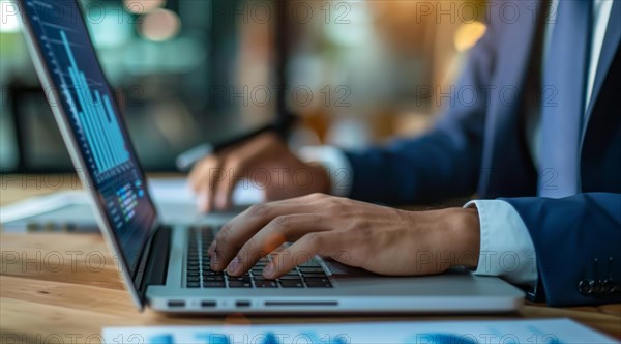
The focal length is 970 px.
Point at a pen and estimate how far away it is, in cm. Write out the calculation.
Location: (216, 147)
Edge pixels: (176, 163), (296, 118)
Size in pixels = √((296 − 176)² + (163 − 118)²) = 128 px
Physical size ≈ 13.5 cm
Distance from the camera = focal length × physical size ÷ size in pixels = 970 × 13.5 ÷ 128 = 102.3 cm
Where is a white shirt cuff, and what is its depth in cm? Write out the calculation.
Location: (505, 244)
Edge pixels: (486, 200), (522, 284)
Size in pixels = √((522 − 486)² + (284 − 200)²) = 91 px
Physical size ≈ 5.9 cm
Distance from the camera = focal length × physical size ÷ size in pixels = 970 × 5.9 ÷ 91 = 62.9 cm
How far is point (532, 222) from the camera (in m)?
0.627
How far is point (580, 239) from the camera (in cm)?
62.8
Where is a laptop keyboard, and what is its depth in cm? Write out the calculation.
Location: (250, 277)
Edge pixels: (186, 260), (331, 284)
Size in pixels = √((331 − 186)² + (284 − 260)²) = 147 px
Physical size ≈ 9.3 cm
Distance from the camera = focal length × physical size ÷ size in pixels = 970 × 9.3 ÷ 147 = 61.4 cm
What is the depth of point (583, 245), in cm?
62.8
